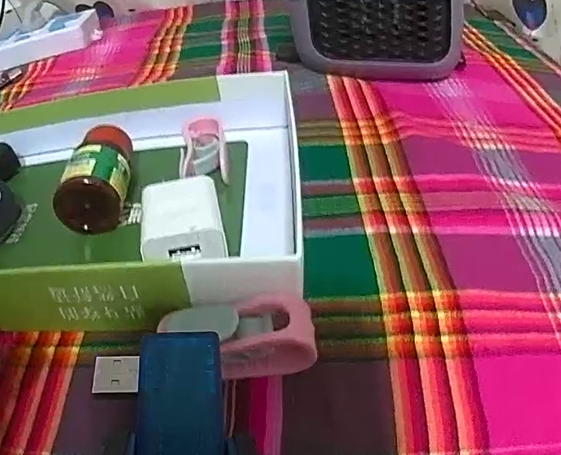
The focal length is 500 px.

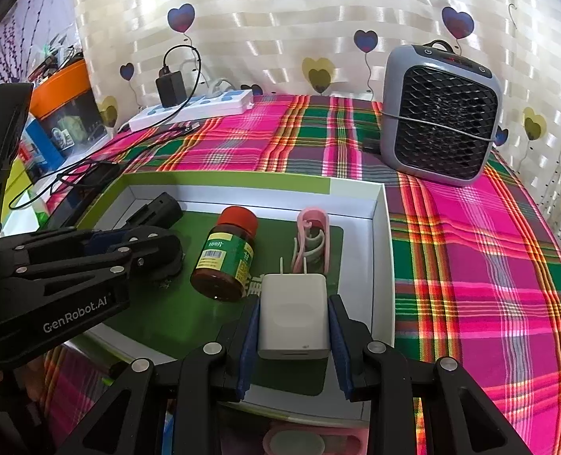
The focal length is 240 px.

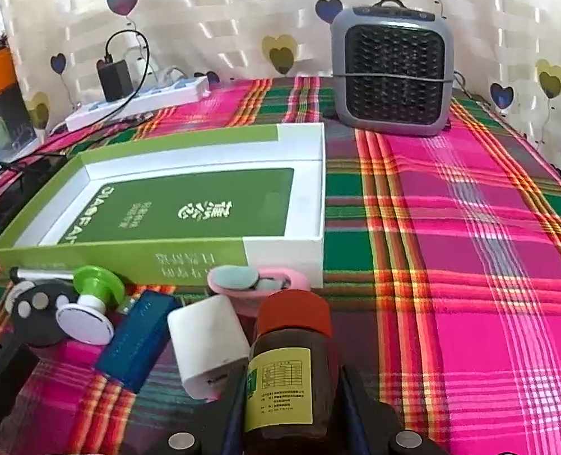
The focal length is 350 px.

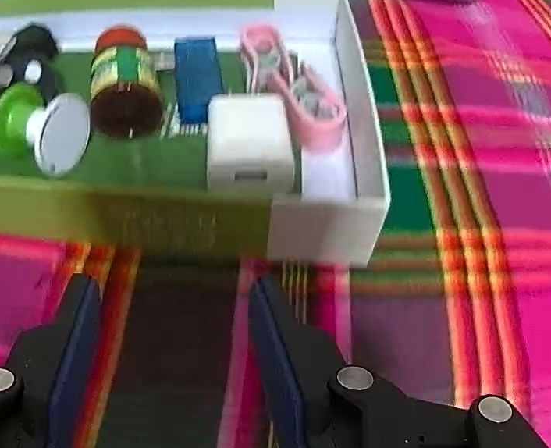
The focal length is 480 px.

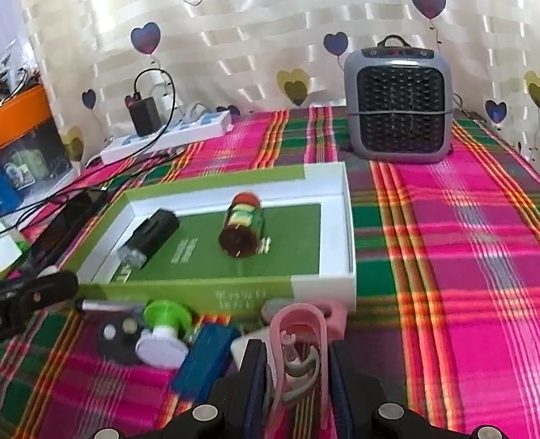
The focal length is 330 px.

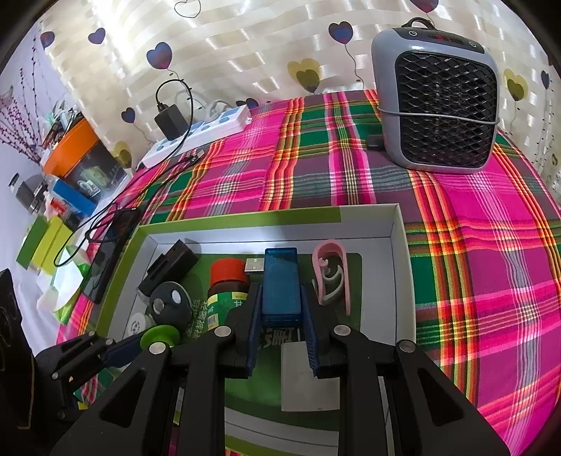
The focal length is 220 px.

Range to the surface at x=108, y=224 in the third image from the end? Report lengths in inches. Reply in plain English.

Depth: 6.2 inches.

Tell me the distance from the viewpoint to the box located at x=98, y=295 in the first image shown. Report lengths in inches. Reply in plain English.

The box located at x=98, y=295 in the first image shown sits about 6.3 inches away.

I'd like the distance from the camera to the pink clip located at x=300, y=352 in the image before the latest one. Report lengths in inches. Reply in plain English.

Somewhere near 4.6 inches.

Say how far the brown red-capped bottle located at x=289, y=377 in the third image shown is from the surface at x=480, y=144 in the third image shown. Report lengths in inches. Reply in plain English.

I get 13.2 inches.

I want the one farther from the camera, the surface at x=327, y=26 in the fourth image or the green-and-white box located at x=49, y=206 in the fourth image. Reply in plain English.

It would be the surface at x=327, y=26 in the fourth image.

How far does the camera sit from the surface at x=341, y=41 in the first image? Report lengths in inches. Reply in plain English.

Looks like 12.3 inches.

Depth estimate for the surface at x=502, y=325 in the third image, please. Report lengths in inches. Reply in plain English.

5.8 inches, roughly.

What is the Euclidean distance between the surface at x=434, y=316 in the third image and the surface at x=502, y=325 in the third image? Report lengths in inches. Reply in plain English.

~1.5 inches

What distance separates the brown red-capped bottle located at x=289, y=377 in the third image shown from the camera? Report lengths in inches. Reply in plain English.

It's roughly 3.6 inches from the lens.

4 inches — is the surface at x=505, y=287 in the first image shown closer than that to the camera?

no

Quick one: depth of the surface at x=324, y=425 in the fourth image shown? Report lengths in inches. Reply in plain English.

About 3.1 inches from the camera.

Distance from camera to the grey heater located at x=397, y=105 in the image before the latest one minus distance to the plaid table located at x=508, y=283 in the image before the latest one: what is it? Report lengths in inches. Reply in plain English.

By about 4.9 inches.

